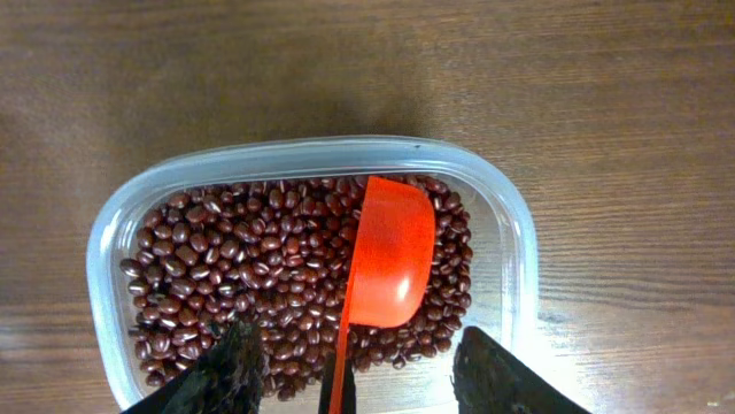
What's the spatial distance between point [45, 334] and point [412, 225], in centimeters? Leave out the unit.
22.2
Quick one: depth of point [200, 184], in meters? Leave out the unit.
0.136
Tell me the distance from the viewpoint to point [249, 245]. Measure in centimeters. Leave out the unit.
14.7
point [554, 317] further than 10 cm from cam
yes
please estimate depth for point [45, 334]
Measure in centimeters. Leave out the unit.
21.1
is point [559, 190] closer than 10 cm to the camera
no
